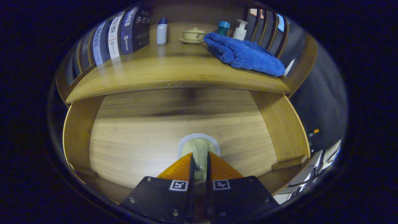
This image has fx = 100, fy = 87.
Which object has the greater depth, the desk @ 174,71 or the open drawer @ 130,140? Answer: The open drawer
So how far away from us is the spot at 209,97 in this picture? No need to be exact. Write numbers in words. Answer: Twenty-eight centimetres
How far off is the blue towel @ 244,54 from whoever took this picture? No need to be exact. Write numbers in words. Answer: Thirteen centimetres
Is the spot at 164,154 more than 40 centimetres from where the picture was taken? Write 1 for yes and 0 for no. Answer: 0
Tell me the distance from the viewpoint to the spot at 273,63. No need to be exact. Write numbers in words. Answer: Fifteen centimetres
Distance from the spot at 209,97 to the desk @ 174,71? No need to be exact. Write numbers in words. Answer: Seventeen centimetres
